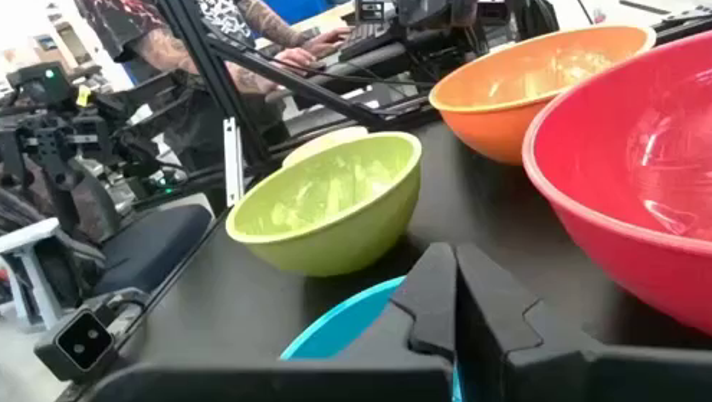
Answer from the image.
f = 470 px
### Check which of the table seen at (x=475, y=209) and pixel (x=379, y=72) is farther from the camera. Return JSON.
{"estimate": "pixel (x=379, y=72)"}

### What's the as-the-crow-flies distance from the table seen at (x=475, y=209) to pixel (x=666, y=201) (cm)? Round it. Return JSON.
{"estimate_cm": 19}

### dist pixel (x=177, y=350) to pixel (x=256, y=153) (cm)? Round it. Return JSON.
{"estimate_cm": 47}

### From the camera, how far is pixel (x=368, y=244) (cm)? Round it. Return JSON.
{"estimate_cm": 40}

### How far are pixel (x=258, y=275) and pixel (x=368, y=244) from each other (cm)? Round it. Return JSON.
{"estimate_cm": 17}

